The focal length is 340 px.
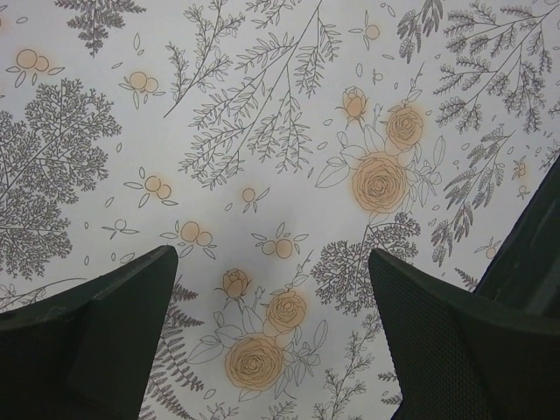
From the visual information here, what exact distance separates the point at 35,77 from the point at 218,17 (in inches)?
4.30

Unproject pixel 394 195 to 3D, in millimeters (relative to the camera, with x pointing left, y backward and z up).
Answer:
(-82, -233, 12)

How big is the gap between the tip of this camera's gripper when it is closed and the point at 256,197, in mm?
75

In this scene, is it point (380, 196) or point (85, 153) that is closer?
point (85, 153)

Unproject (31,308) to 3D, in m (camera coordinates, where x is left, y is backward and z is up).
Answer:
(0.057, -0.080, -0.023)

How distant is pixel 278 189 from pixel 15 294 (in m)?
0.17

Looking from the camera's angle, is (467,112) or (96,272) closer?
(96,272)

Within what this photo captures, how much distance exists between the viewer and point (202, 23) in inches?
7.95

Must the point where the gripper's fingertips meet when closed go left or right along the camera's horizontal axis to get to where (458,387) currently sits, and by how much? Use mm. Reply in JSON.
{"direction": "right", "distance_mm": 43}

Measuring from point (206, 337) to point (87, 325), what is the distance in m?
0.15

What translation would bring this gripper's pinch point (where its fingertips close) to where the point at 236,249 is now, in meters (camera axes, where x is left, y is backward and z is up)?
(0.022, -0.070, -0.005)

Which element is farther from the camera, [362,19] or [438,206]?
[438,206]

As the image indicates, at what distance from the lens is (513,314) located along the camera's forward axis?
7.7 cm

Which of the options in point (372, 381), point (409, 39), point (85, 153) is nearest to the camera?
point (85, 153)

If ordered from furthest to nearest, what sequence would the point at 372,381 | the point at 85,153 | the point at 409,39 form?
1. the point at 372,381
2. the point at 409,39
3. the point at 85,153

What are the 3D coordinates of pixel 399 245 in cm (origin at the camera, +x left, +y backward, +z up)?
(-8.8, -23.8, -2.2)

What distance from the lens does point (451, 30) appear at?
22.8 cm

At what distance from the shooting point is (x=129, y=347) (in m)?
0.10

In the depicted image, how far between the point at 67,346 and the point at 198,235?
142 millimetres

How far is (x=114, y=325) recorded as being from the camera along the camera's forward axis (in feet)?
0.31

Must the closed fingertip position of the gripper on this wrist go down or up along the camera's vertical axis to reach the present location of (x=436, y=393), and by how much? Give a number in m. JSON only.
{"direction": "down", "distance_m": 0.028}

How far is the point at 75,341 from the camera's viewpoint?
3.00 inches

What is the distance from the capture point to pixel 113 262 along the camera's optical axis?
0.21 metres

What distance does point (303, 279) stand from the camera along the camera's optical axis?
22.9 centimetres

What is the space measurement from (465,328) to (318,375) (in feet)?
0.61

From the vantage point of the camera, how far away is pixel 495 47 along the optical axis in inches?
9.23

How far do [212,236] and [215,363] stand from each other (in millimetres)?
85
